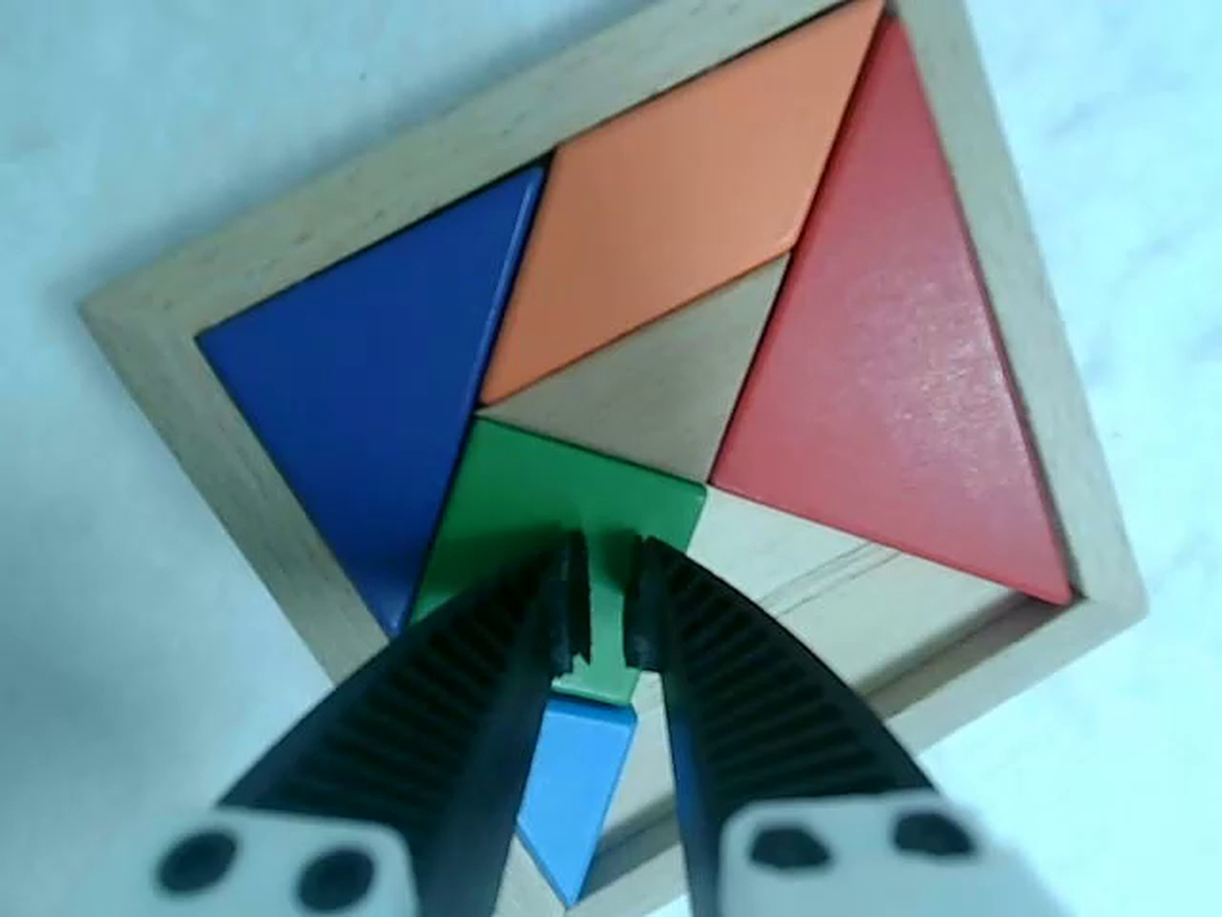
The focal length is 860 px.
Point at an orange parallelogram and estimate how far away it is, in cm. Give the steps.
Pixel: (678, 182)
Edge pixels: (634, 110), (723, 283)
Apparent size = √((723 - 634)² + (283 - 110)²) = 195 px
Actual size ≈ 2.5 cm
Depth = focal length · actual size / apparent size = 860 · 2.5 / 195 = 11.0 cm
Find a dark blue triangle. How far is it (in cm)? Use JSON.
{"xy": [373, 392], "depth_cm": 11.3}
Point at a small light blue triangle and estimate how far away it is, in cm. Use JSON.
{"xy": [575, 774], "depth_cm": 13.1}
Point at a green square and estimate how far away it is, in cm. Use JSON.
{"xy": [556, 505], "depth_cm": 12.1}
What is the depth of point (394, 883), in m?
0.07
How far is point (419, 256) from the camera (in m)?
0.11
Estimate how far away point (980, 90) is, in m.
0.12
